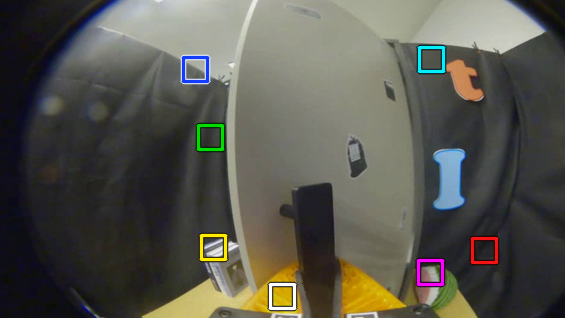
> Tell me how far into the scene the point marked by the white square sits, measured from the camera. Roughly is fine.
82 mm.
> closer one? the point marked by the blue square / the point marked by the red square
The point marked by the red square.
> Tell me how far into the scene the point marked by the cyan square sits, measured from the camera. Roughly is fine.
631 mm.
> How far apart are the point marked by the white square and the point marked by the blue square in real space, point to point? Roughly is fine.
1319 mm.
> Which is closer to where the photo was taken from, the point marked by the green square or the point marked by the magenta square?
The point marked by the magenta square.
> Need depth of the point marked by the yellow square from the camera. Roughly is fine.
689 mm.
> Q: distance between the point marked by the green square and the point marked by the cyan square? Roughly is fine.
1275 mm.
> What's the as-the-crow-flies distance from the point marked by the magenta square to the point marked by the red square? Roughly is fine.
463 mm.
